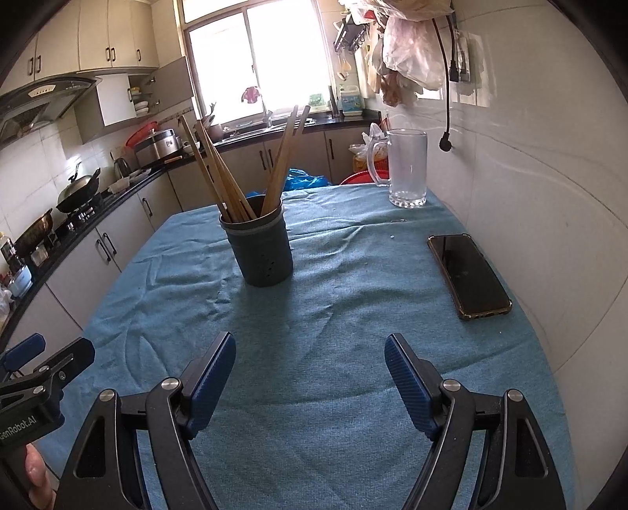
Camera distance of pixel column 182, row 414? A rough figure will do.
6 centimeters.
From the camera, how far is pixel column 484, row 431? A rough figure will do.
13 centimeters.
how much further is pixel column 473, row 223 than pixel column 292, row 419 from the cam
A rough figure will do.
33 centimeters.
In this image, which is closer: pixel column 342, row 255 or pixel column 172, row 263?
Pixel column 342, row 255.
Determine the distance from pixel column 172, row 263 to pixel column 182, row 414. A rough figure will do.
42 centimeters.
